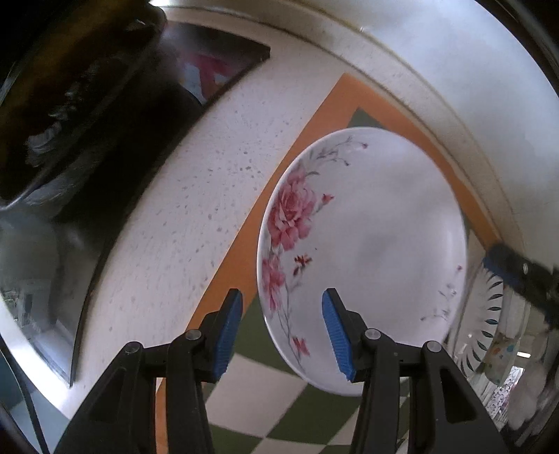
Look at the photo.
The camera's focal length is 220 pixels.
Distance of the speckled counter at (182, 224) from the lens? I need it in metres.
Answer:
0.151
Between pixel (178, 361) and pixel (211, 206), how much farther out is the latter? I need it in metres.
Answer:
0.100
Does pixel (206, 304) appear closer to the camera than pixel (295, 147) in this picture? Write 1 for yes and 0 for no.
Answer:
1
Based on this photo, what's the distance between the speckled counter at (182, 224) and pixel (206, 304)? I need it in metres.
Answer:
0.064
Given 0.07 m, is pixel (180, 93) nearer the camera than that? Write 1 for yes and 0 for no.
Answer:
0
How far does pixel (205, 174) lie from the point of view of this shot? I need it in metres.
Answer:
0.158
